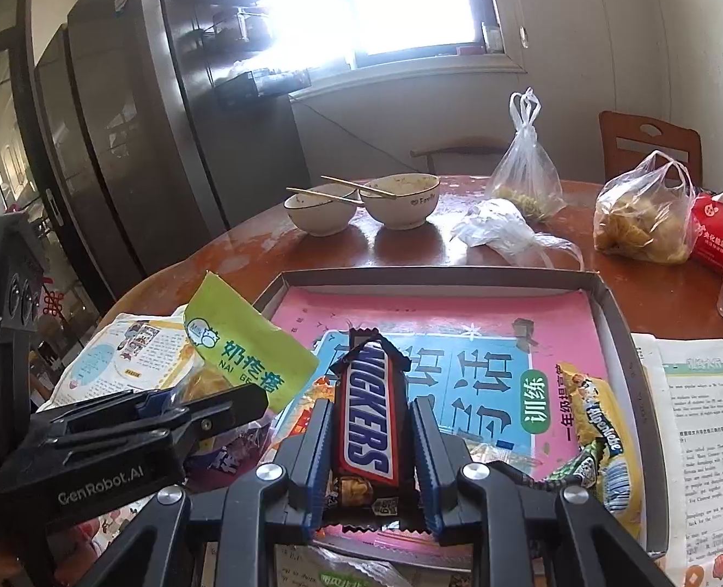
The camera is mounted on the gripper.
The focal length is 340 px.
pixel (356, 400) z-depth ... 0.111 m
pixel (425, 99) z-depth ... 1.087 m
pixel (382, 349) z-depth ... 0.126 m
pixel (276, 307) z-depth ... 0.318 m
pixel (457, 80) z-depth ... 1.009 m
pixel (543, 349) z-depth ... 0.218 m
